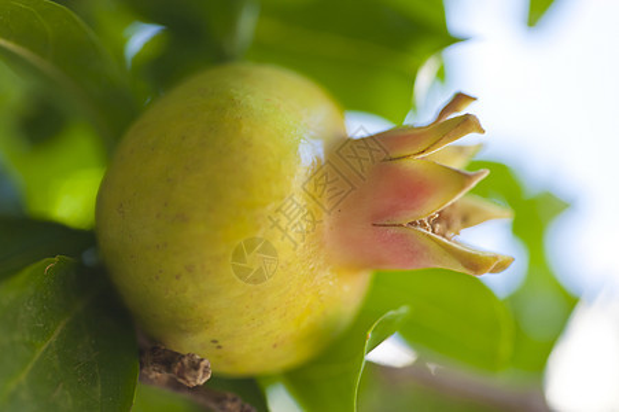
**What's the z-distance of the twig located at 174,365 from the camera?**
20.6 centimeters

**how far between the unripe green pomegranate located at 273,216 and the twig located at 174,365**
3.9 centimeters

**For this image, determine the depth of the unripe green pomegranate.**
19.7 centimeters

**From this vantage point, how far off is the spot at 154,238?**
20.0 centimeters

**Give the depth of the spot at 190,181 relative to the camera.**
19.8 centimeters

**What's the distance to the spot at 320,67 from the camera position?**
28.8 centimeters

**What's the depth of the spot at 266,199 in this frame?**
19.7 centimeters

